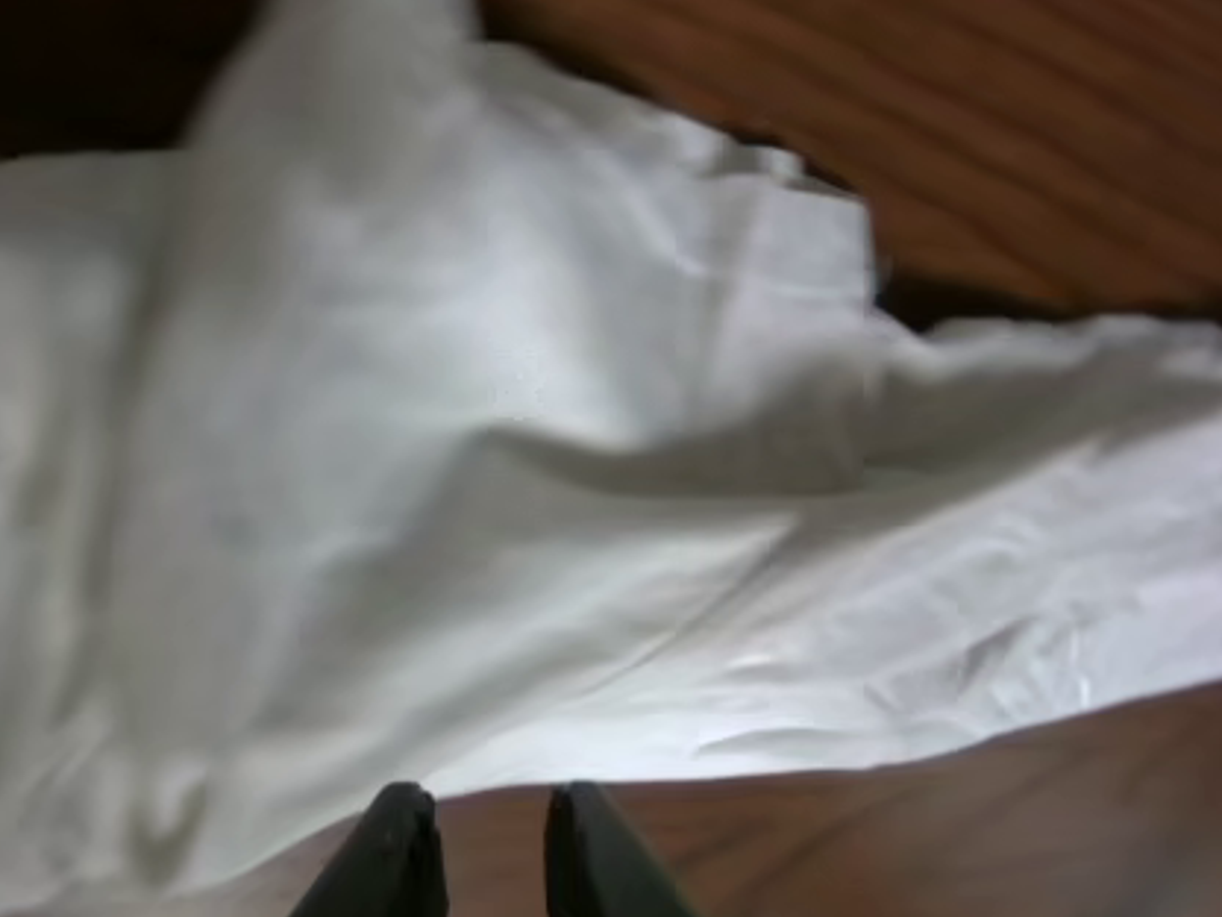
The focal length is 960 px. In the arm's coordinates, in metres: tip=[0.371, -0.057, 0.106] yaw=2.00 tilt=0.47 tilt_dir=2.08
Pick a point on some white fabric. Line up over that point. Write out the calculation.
White fabric: at (118, 504)
Where the gripper would land: (246, 475)
Gap right in the picture ≈ -0.022 m
Gap up in the picture ≈ -0.003 m
Picture right, in the arm's axes = (cos(yaw), sin(yaw)) = (cos(2.00), sin(2.00)) = (-0.416, 0.909)
Picture up, in the arm's axes = (-sin(yaw), cos(yaw)) = (-0.909, -0.416)
Move = gap right × picture right + gap up × picture up = -0.022 × (-0.416, 0.909) + (-0.003) × (-0.909, -0.416) = (0.012, -0.019) m
Target = tip + move = (0.371, -0.057) + (0.012, -0.019) = (0.383, -0.076) m
Distance to move = √(0.012² + (-0.019)²) = 0.022 m
Lined up before the move (within 0.02 m)? 0.022 ≥ 0.02, so no
